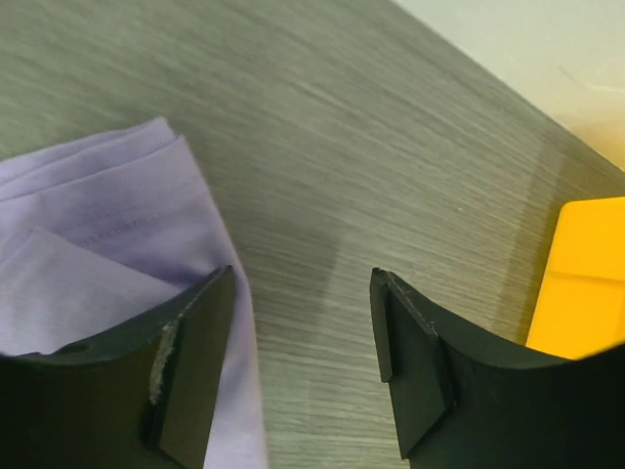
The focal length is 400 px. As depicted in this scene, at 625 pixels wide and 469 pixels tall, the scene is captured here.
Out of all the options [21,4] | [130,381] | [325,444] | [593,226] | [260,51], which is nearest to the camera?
[130,381]

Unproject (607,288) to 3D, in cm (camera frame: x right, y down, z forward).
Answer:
(14.8, 2.7, 20.1)

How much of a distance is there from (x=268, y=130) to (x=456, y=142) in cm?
10.3

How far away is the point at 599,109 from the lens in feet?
0.728

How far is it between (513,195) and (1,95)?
9.37 inches

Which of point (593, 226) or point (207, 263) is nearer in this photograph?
point (207, 263)

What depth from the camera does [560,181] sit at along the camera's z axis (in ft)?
0.815

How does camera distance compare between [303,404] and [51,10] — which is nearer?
[51,10]

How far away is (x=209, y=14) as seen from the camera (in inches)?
5.84

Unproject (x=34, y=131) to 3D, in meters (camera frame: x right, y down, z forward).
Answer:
(-0.089, -0.033, 0.126)

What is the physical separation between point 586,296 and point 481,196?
0.246ft

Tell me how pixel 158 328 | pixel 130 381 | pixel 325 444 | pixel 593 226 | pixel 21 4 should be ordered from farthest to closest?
pixel 593 226 > pixel 325 444 > pixel 21 4 > pixel 158 328 > pixel 130 381

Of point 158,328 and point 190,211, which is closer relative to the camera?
point 158,328

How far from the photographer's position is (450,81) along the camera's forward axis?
204 millimetres

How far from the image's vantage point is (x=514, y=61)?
20.5 centimetres

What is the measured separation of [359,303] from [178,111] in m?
0.111

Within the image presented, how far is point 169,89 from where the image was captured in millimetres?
144

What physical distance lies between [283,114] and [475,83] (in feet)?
0.375

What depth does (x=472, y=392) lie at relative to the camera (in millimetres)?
63

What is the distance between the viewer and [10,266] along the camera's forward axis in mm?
120

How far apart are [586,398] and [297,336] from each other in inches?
5.36

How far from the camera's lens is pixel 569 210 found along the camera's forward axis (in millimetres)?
240

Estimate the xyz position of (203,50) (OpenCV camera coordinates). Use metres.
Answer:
(-0.041, -0.069, 0.148)
